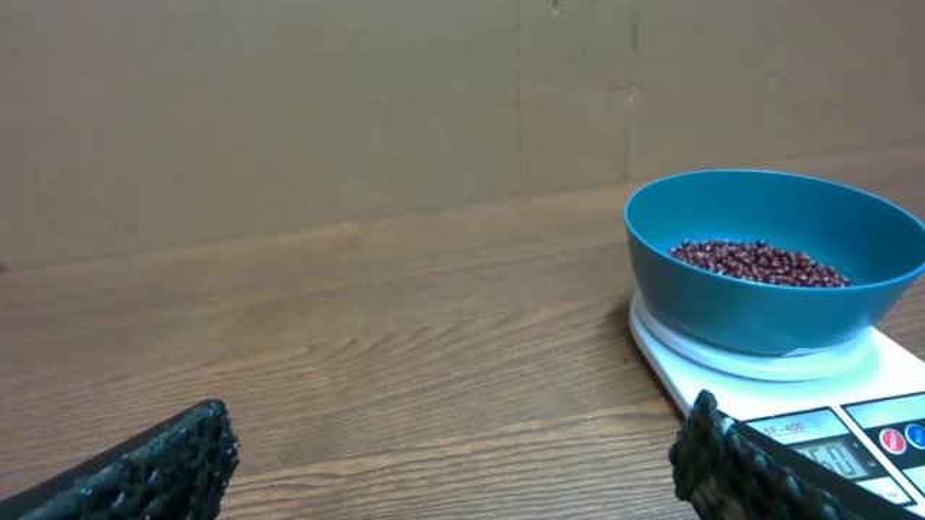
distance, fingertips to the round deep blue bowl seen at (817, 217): 14 inches
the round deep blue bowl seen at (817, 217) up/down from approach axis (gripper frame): down 2 inches
